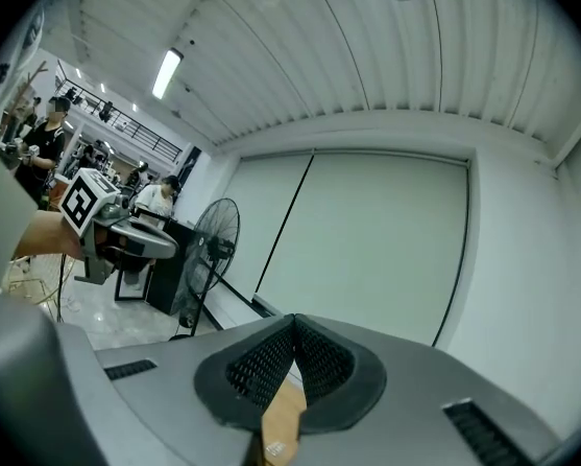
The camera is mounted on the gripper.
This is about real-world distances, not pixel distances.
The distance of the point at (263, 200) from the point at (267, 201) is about 0.09 m.
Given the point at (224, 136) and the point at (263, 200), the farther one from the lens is the point at (224, 136).
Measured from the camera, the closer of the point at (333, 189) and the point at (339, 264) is the point at (339, 264).
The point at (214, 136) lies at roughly 3.09 m from the camera.
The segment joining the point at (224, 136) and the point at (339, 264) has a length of 3.40 m.
